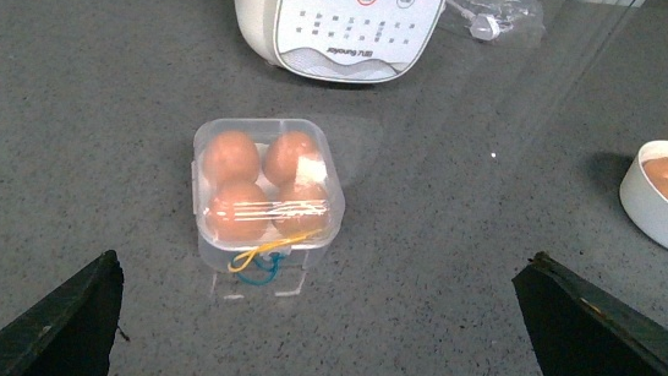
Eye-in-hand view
Does the top egg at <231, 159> stay within the width that fits between gripper fingers opened to 7.7 cm? Write 1 for yes and 0 for no. -> 1
If the robot picked up the white bowl at <645, 203>, which horizontal direction would it need to carry it to reach the top egg? -> left
